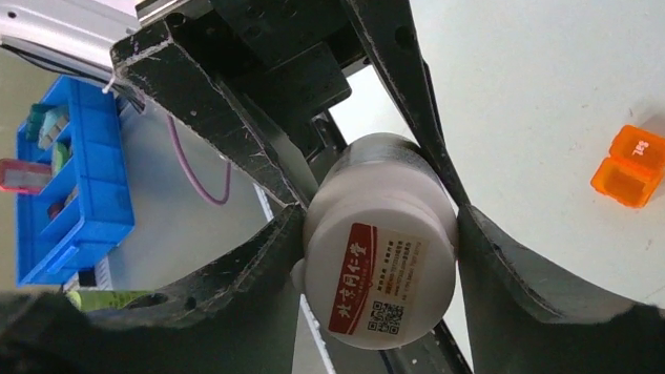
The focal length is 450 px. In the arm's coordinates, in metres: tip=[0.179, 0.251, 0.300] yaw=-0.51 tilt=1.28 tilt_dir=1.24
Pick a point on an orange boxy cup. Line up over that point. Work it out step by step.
Orange boxy cup: at (627, 179)
Where the gripper would land: (559, 277)
Error right in the picture ≈ 0.065 m
Error up in the picture ≈ 0.068 m
Picture right, in the arm's axes = (cos(yaw), sin(yaw)) = (cos(-0.51), sin(-0.51)) = (0.873, -0.488)
Picture up, in the arm's axes = (-sin(yaw), cos(yaw)) = (0.488, 0.873)
Move = error right × picture right + error up × picture up = 0.065 × (0.873, -0.488) + 0.068 × (0.488, 0.873) = (0.090, 0.028) m
Goal = tip + move = (0.179, 0.251) + (0.090, 0.028) = (0.269, 0.279) m
Length of the move = √(0.090² + 0.028²) = 0.094 m
Lined up to begin with (within 0.02 m)? 0.094 ≥ 0.02, so no
